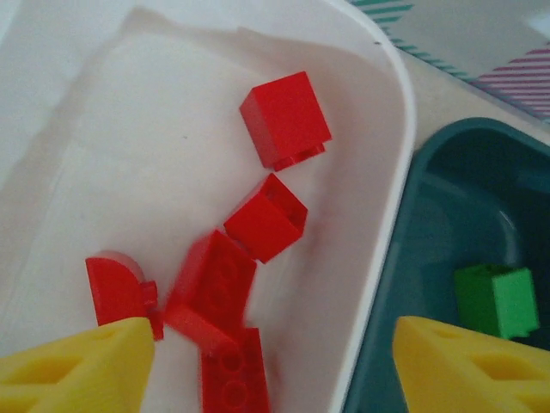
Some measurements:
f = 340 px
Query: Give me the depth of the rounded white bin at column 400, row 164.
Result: 6.0 inches
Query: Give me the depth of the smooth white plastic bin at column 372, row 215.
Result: 6.1 inches
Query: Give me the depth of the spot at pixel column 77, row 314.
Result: 6.6 inches
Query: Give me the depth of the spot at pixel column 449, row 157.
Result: 7.9 inches
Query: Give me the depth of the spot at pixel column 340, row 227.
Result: 6.9 inches
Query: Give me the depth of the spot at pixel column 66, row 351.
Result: 2.8 inches
